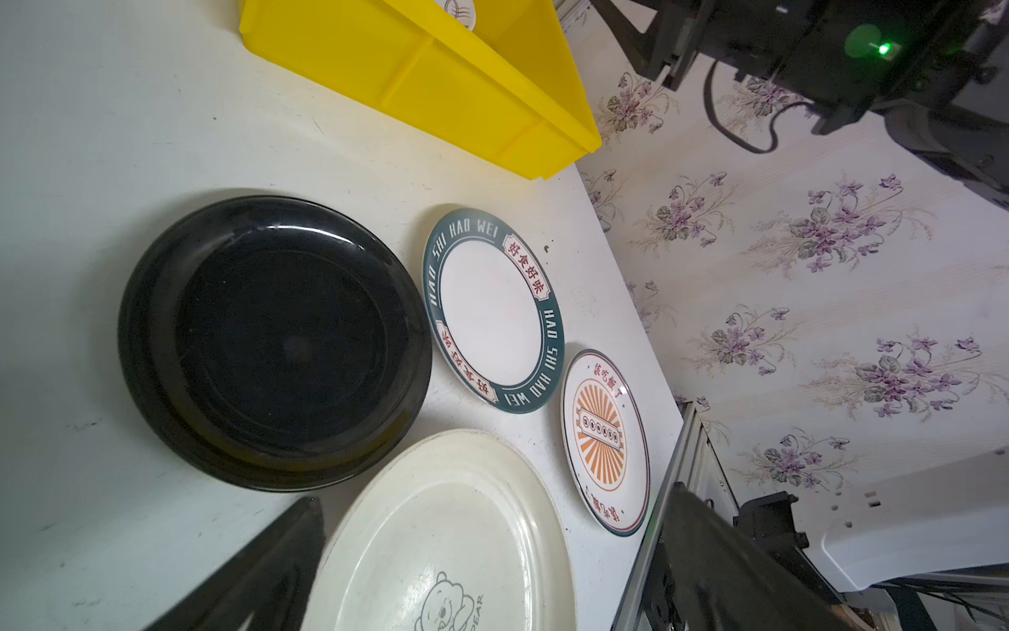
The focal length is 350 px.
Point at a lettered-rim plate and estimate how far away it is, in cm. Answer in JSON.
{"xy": [467, 224], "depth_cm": 33.0}
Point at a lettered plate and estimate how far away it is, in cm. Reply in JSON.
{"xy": [488, 292], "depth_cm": 33.0}
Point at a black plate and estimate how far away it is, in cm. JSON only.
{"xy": [275, 338], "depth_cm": 18.8}
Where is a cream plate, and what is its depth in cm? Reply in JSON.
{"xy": [446, 550], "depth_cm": 22.2}
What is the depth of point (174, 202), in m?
0.179
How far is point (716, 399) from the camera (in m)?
0.673
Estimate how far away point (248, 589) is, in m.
0.067
